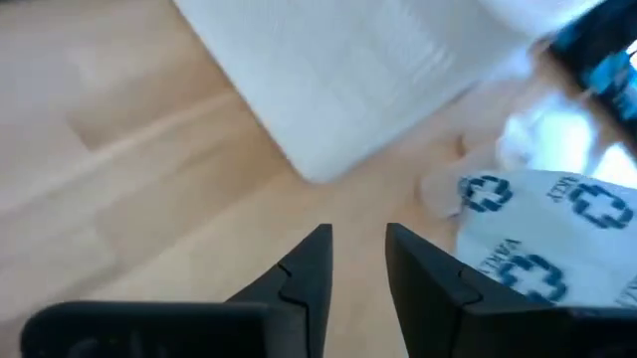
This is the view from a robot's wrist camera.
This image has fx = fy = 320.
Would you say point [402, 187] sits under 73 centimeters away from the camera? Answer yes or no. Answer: Yes.
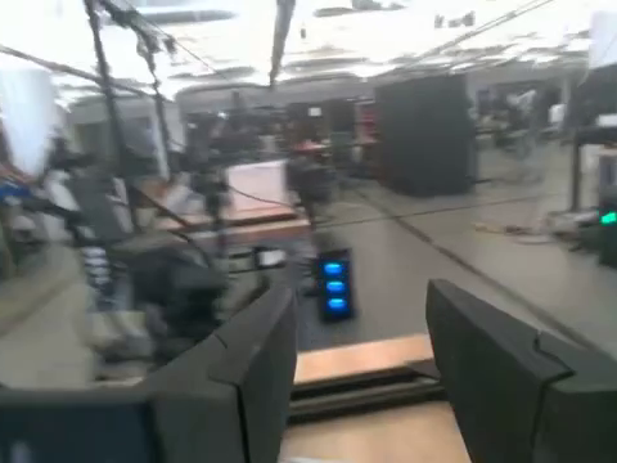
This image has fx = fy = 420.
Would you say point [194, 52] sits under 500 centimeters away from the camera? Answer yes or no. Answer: Yes.
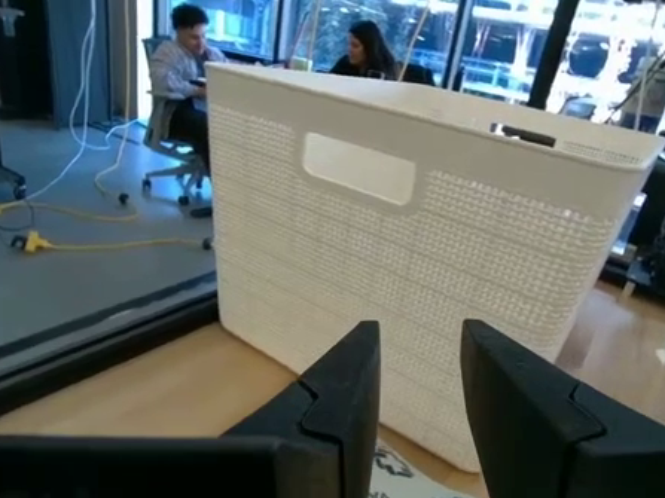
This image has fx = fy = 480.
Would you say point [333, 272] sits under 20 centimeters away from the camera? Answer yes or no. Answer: No.
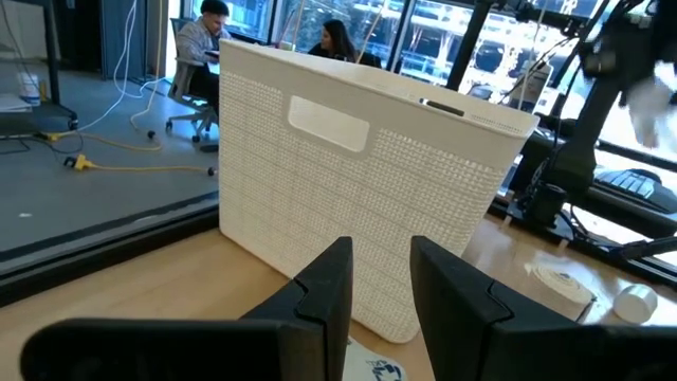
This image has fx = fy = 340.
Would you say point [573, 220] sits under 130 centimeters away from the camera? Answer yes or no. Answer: Yes.
